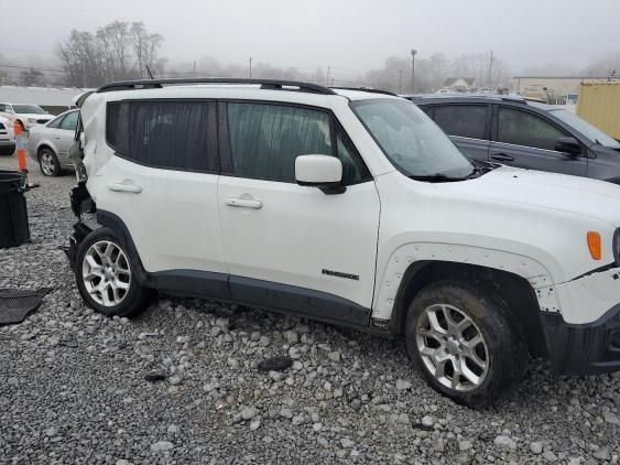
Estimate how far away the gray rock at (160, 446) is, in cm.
320.9
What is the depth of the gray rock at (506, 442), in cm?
329.6
